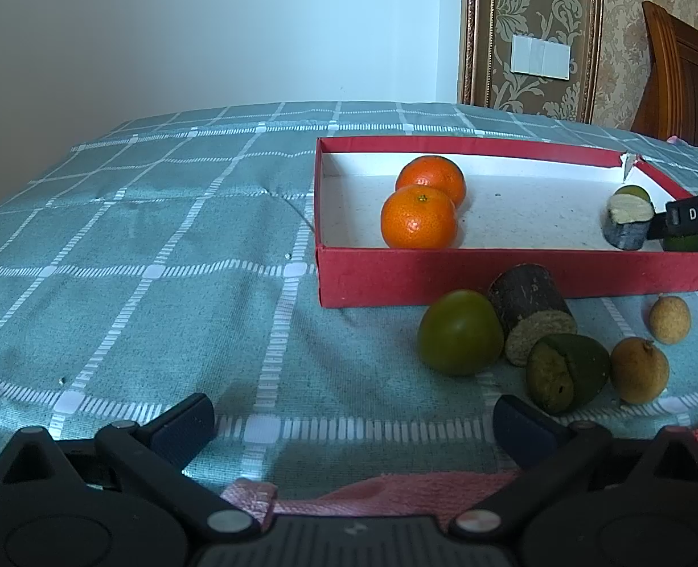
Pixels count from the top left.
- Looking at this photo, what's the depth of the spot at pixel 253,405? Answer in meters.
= 0.156
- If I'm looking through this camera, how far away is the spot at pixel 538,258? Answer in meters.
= 0.187
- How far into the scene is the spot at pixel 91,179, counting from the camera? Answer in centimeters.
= 38.0
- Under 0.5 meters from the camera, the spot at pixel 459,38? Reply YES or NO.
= NO
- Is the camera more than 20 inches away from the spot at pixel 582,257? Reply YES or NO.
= NO
